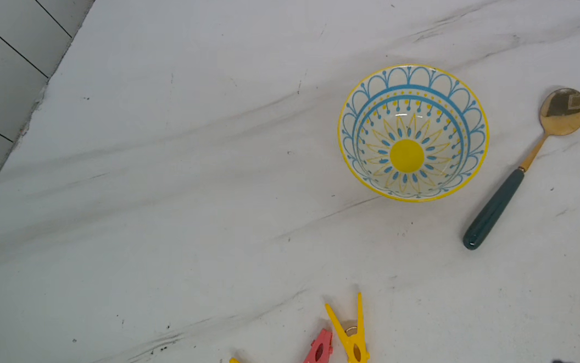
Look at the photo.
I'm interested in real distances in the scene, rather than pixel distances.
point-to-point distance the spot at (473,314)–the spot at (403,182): 4.5 inches
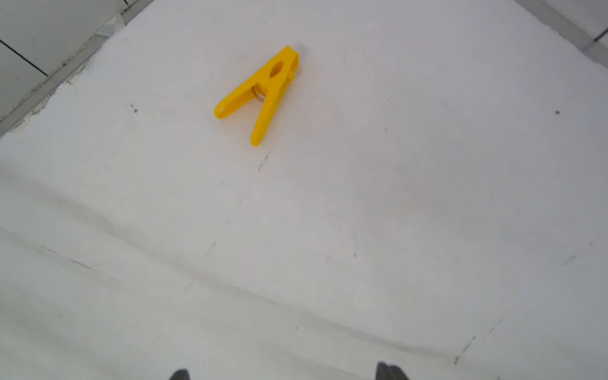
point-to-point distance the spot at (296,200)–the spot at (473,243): 3.7 inches
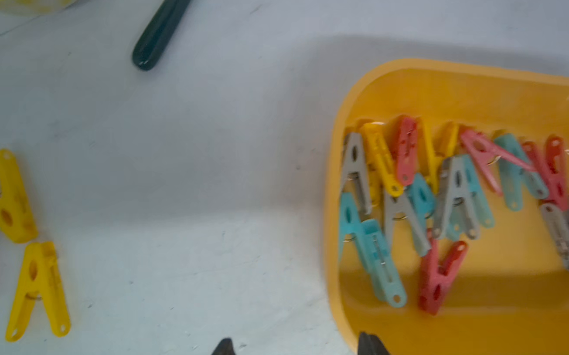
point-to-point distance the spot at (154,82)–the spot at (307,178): 4.9 inches
